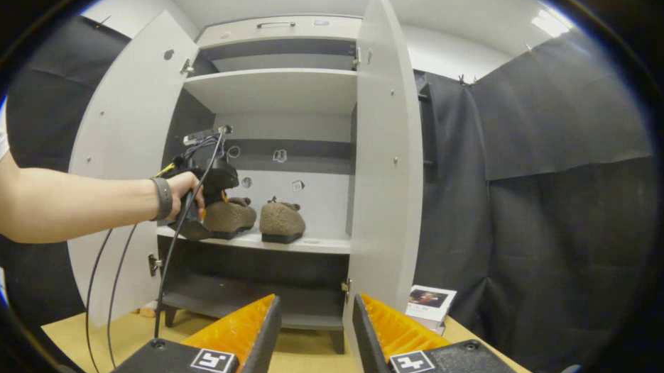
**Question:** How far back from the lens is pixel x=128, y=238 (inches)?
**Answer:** 12.3 in.

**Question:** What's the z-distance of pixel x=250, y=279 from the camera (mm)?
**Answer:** 601 mm.

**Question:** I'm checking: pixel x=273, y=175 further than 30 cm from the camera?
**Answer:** Yep.

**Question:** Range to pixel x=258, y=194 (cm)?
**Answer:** 70.8 cm.

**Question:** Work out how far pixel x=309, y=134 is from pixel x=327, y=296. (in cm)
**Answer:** 56.2 cm.

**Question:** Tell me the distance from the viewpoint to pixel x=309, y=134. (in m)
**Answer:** 0.731 m.

